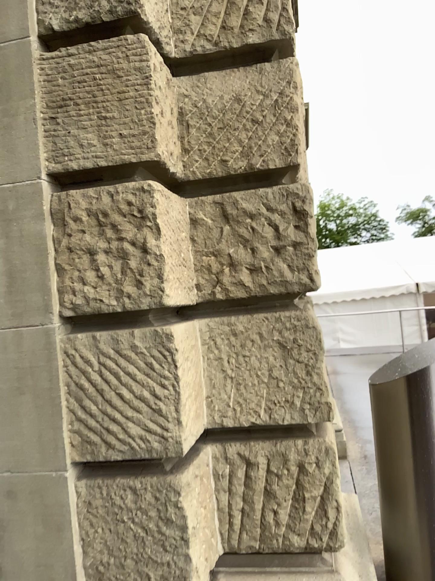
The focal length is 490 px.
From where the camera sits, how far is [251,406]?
1.95 metres

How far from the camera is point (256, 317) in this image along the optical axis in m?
1.97

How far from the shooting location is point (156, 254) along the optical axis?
1.65m

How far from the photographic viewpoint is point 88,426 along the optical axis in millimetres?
1690

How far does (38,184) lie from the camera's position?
5.64 feet

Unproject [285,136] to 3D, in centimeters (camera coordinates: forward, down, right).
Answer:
(192, -60, 27)

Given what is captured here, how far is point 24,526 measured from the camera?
1707 mm

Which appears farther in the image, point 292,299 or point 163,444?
point 292,299

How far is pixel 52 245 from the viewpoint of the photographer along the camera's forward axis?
1.71m

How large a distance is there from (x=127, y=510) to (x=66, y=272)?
0.85m

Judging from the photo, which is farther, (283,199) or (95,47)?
(283,199)

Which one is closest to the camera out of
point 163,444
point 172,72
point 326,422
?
point 163,444

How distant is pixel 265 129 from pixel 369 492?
9.40 feet

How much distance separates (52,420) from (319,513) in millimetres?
1075

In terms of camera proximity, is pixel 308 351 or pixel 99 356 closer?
pixel 99 356

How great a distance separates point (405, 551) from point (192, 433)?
3.65 ft

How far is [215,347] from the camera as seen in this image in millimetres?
1986

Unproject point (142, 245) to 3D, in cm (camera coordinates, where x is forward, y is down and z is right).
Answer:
(167, -15, -26)

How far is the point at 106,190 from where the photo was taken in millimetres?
1685

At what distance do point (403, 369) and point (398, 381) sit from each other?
0.06m

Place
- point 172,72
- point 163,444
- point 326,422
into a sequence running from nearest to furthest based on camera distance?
point 163,444, point 326,422, point 172,72

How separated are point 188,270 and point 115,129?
0.59 meters

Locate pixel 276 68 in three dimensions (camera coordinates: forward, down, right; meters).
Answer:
(1.96, -0.89, 0.23)
